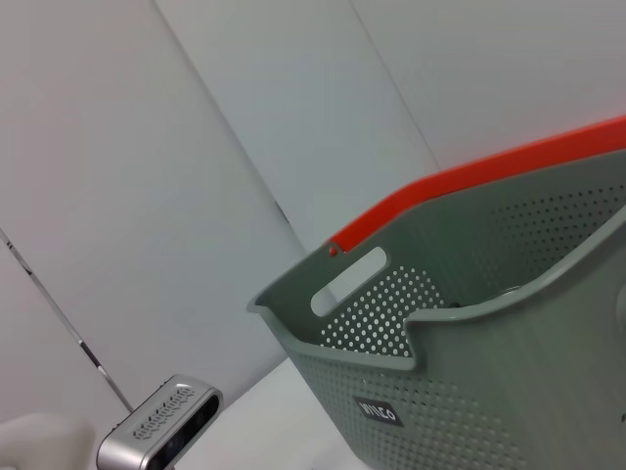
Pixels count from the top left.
What distance is the point at [589, 38] from the camera at?
A) 49 centimetres B) 82 centimetres
A) 49 centimetres

How far from the camera would you say the point at [377, 115] is?
A) 72 centimetres B) 19 centimetres C) 37 centimetres
A) 72 centimetres

Work out which of the point at [481, 100] and the point at [463, 439] is closer to the camera.
A) the point at [481, 100] B) the point at [463, 439]
B) the point at [463, 439]

Find the distance between the point at [377, 115] and the point at [296, 372].
A) 42 centimetres B) 27 centimetres
A) 42 centimetres

100 centimetres: is the point at [343, 20] farther than that from the camera?
A) Yes B) No
B) No

What's the depth of the point at [296, 372] in this frame?
A) 91 centimetres B) 339 centimetres C) 176 centimetres D) 47 centimetres
A) 91 centimetres

Under 100 centimetres from the camera, the point at [497, 171]?
A) Yes B) No
A) Yes

Compute the norm of the vector from the point at [481, 100] to the point at [589, 38].
A) 26 centimetres B) 6 centimetres C) 13 centimetres D) 53 centimetres
C) 13 centimetres

